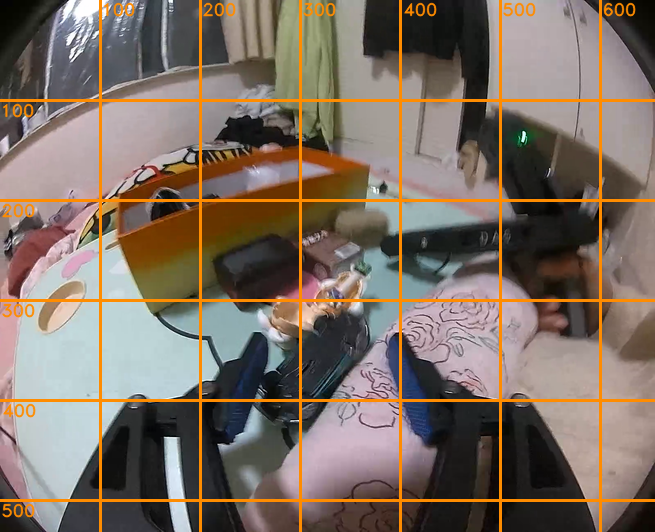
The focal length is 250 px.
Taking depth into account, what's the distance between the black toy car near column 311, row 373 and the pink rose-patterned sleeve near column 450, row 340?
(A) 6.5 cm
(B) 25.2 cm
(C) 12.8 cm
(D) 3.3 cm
A
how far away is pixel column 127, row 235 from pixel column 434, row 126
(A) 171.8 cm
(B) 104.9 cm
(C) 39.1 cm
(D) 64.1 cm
B
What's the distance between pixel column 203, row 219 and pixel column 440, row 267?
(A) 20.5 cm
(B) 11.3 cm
A
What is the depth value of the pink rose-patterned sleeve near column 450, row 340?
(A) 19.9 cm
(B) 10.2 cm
B
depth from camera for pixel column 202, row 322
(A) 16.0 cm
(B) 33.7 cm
A
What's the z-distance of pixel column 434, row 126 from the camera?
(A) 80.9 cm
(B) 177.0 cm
A
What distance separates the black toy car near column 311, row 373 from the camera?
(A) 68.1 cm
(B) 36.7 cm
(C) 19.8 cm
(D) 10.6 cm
D
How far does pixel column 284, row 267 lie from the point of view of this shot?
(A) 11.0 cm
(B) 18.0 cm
B
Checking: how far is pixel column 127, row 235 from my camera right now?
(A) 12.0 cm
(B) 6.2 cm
A
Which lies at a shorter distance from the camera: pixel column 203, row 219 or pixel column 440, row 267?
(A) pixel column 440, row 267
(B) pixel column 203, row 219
B
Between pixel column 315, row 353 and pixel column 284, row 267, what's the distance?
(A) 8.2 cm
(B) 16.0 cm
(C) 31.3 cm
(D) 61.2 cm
A
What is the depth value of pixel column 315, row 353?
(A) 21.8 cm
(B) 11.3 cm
B
